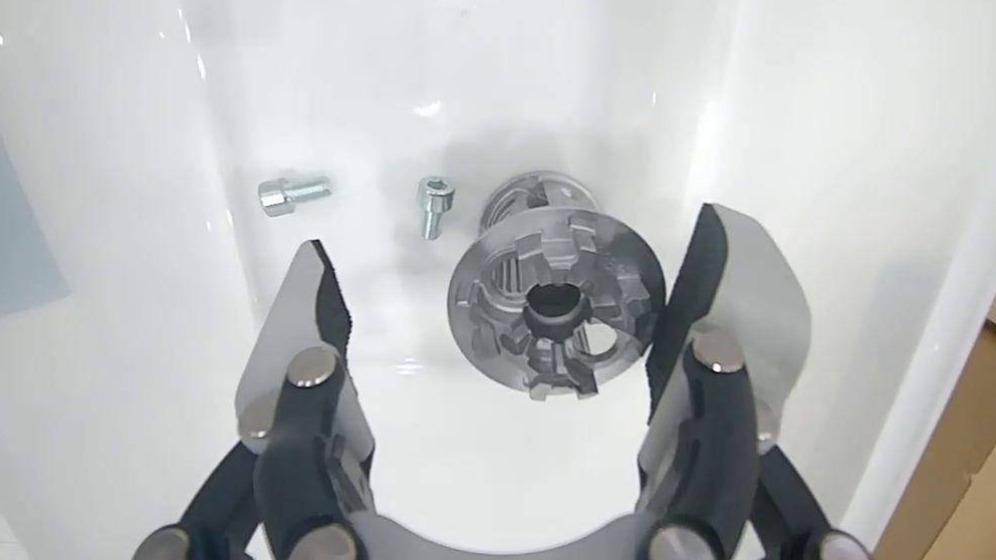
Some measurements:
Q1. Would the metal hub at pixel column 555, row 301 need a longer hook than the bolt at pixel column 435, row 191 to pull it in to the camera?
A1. No.

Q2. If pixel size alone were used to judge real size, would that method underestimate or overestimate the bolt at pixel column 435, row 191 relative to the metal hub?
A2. Underestimate.

